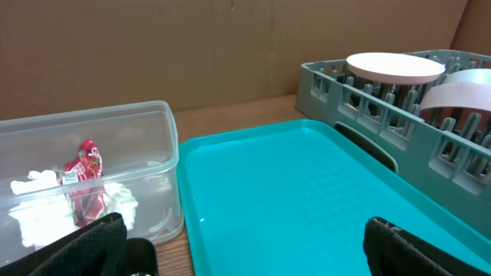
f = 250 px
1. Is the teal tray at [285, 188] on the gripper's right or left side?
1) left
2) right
2)
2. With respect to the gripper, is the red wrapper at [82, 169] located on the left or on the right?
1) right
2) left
2)
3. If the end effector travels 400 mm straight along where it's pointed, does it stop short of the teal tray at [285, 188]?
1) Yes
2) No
2)
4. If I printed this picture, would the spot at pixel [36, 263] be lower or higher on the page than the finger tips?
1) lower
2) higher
1)
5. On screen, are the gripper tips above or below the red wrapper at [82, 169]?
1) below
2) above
1)
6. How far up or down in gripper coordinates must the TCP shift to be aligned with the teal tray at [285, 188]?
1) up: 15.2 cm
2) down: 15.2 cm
2)
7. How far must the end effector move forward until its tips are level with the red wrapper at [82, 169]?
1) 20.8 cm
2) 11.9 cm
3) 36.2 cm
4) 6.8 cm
1)
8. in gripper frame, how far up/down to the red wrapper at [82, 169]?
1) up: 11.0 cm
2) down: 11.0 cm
2)
